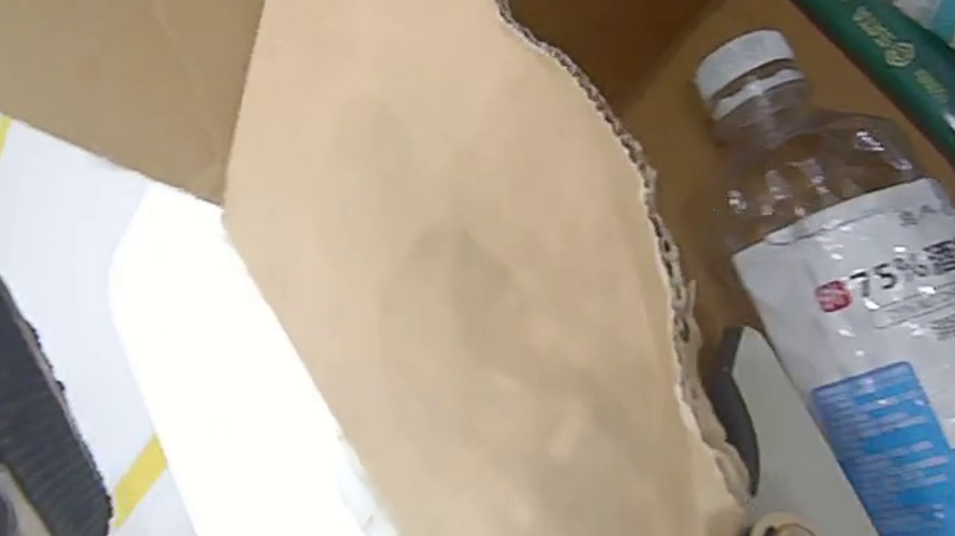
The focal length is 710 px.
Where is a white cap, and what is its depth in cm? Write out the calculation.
Position in the image: (750, 50)
Opposite edges: (697, 91), (790, 46)
Apparent span = √((790 - 697)² + (91 - 46)²) = 103 px
Actual span ≈ 3.4 cm
Depth = focal length · actual span / apparent span = 710 · 3.4 / 103 = 23.4 cm
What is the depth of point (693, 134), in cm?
27.1
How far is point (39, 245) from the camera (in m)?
2.350
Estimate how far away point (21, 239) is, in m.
2.453
